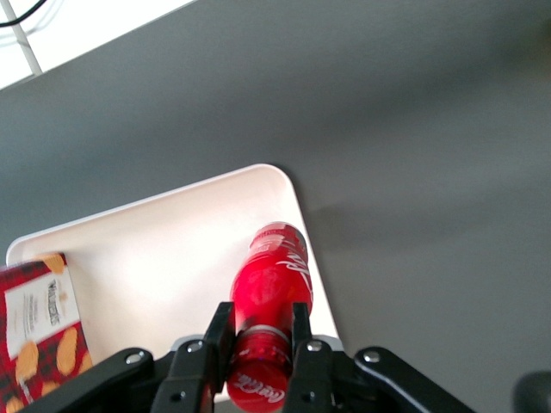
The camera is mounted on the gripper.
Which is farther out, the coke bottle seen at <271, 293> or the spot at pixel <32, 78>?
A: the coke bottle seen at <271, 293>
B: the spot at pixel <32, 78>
B
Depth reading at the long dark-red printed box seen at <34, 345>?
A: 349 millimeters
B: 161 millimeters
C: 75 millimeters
A
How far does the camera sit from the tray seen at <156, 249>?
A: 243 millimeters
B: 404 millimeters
B
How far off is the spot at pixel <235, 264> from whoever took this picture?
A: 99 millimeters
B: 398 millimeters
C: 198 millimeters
B
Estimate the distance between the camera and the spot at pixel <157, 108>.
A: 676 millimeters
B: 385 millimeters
B
